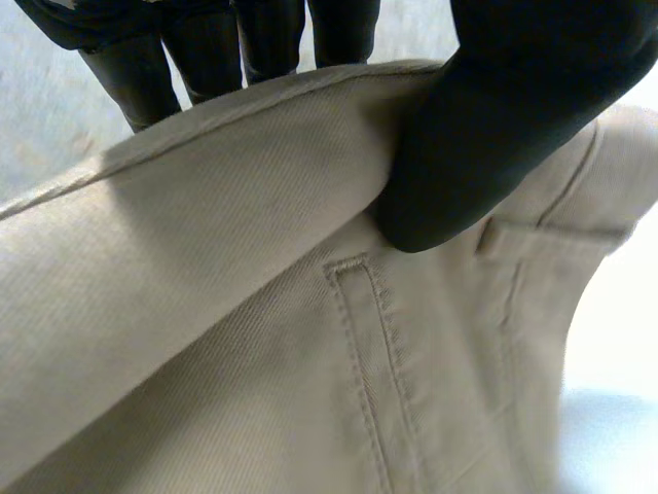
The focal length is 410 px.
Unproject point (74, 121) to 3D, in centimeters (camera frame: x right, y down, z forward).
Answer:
(-31.2, -15.7, 48.8)

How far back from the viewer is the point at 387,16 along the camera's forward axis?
1.955 ft

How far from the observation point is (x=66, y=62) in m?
0.486

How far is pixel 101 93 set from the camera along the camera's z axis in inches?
19.49

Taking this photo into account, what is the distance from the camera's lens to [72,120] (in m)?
0.487

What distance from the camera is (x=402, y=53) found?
604 mm

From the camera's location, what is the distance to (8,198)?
470mm

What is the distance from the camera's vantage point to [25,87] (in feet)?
1.557

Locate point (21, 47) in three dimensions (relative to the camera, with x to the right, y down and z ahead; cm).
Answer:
(-36.5, -24.0, 47.4)

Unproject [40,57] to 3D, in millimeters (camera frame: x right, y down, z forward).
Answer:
(-346, -231, 479)

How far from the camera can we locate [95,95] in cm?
49.4

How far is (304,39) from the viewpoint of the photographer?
564 mm
